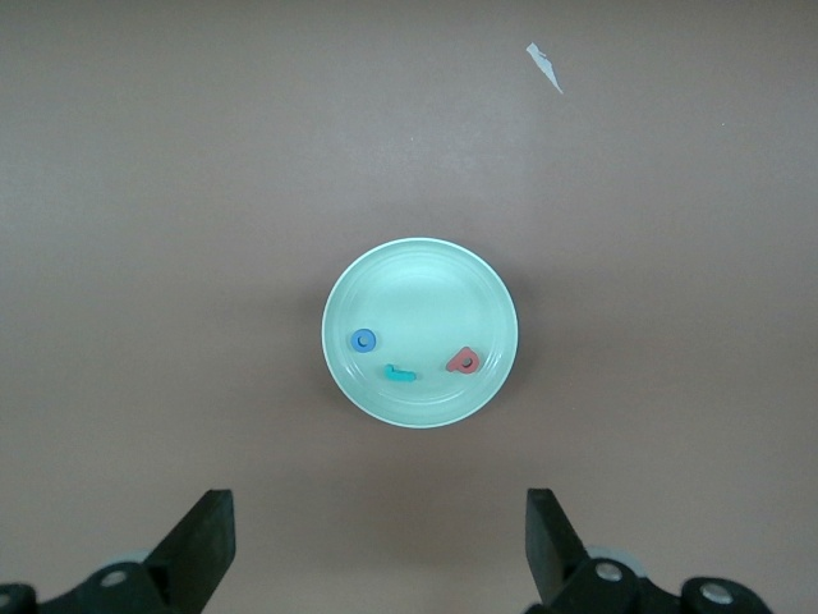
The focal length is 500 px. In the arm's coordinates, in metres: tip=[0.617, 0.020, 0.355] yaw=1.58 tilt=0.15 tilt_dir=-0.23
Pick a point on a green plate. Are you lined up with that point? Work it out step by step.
Green plate: pixel (430, 301)
Going straight down, the gripper lands at: (415, 293)
Gap right in the image ≈ 0.015 m
Gap up in the image ≈ -0.008 m
Image right, in the arm's axes = (cos(yaw), sin(yaw)) = (cos(1.58), sin(1.58)) = (-0.009, 1.000)
Image up, in the arm's axes = (-sin(yaw), cos(yaw)) = (-1.000, -0.009)
Move = gap right × image right + gap up × image up = 0.015 × (-0.009, 1.000) + (-0.008) × (-1.000, -0.009) = (0.008, 0.015) m
Target = tip + move = (0.617, 0.020) + (0.008, 0.015) = (0.625, 0.035) m
Length of the move = √(0.008² + 0.015²) = 0.017 m
Lined up (within 0.02 m)? 0.017 < 0.02, so yes
